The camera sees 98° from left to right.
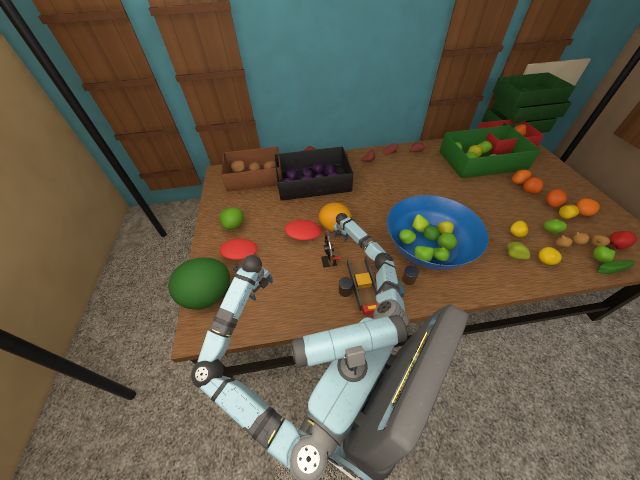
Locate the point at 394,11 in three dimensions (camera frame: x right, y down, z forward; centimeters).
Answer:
(66.6, -204.1, 249.1)

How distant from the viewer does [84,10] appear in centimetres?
212.5

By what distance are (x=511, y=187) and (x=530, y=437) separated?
6.089 feet

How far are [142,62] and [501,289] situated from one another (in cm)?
332.1

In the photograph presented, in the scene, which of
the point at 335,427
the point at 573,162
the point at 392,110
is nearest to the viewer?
the point at 335,427

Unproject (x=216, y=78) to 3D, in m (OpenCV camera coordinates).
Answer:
(-0.956, -1.492, 2.576)

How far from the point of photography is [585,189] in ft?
7.60

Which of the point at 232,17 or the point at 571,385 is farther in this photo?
the point at 232,17

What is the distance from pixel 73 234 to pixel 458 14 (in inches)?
161.12

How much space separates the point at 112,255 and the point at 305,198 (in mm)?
2329

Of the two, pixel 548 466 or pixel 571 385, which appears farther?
pixel 571 385

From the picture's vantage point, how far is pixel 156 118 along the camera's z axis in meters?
2.78

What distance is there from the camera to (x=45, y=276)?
7.479 ft

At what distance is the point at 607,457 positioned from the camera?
1.81 metres

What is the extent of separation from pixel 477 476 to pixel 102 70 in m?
4.19

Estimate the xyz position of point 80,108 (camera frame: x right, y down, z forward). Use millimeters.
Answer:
(-1830, -1005, 2130)

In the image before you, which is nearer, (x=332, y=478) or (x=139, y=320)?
(x=332, y=478)

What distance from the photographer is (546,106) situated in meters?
2.70

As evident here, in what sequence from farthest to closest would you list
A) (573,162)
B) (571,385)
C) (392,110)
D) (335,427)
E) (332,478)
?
(573,162)
(392,110)
(571,385)
(332,478)
(335,427)

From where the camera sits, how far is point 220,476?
1.81 metres

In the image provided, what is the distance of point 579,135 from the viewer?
3089 millimetres

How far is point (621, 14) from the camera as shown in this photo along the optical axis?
2.80m

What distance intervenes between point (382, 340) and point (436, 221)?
4.857 feet
